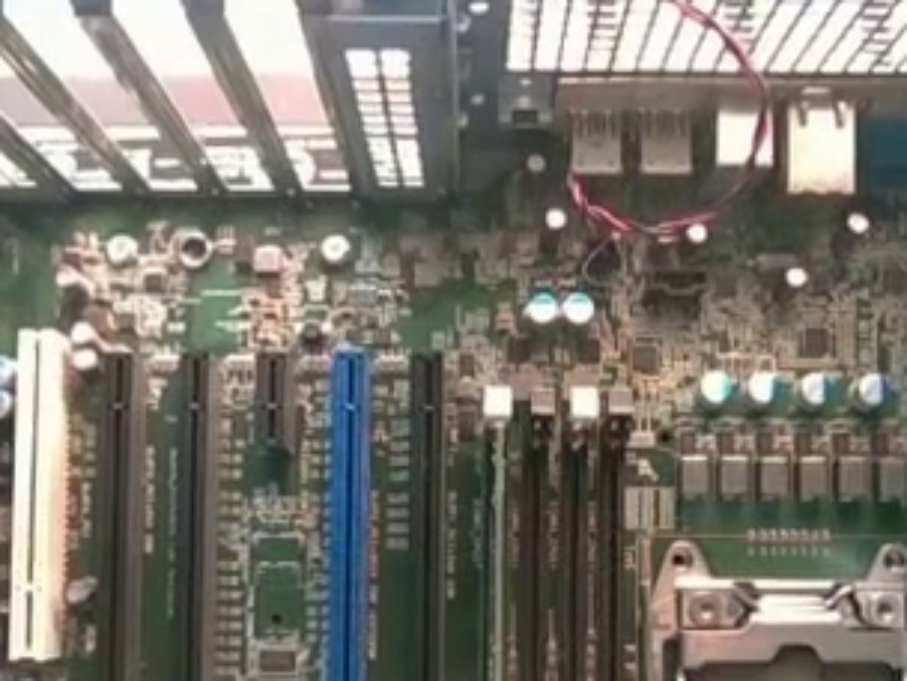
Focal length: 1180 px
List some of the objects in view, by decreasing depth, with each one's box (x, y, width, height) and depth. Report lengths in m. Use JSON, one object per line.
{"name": "black expansion slot", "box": [254, 349, 44, 117], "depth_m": 0.309}
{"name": "white expansion slot", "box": [9, 329, 63, 334], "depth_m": 0.305}

